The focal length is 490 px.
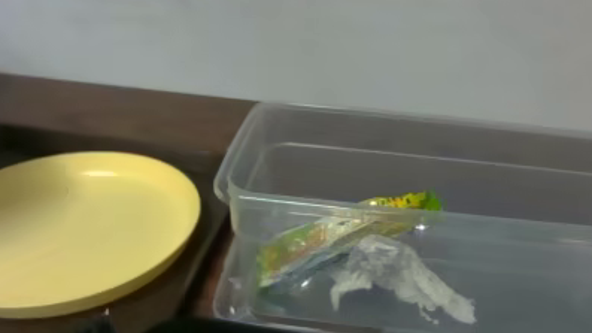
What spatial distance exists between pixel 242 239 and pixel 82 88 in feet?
1.444

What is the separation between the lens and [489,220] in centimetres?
24.8

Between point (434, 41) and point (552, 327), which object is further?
point (434, 41)

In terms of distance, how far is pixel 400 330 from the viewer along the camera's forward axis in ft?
0.976

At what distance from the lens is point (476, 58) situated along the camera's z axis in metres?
0.548

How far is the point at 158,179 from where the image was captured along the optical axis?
0.427m

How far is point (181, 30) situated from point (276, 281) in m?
0.393

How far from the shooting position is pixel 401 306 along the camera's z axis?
30.0cm

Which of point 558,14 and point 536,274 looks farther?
point 558,14

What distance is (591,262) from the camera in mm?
256

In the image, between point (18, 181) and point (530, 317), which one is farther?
point (18, 181)

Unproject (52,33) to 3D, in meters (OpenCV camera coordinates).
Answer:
(-0.296, -0.163, 0.632)

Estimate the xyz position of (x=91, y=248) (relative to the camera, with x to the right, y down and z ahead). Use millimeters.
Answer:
(-145, 59, 363)

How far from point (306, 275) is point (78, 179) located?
237mm

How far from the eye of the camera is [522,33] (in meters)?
0.525

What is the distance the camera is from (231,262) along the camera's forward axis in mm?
351

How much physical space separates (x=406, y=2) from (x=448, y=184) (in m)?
0.257

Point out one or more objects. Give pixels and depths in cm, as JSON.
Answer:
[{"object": "yellow-green wrapper", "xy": [339, 229], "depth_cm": 27.7}]
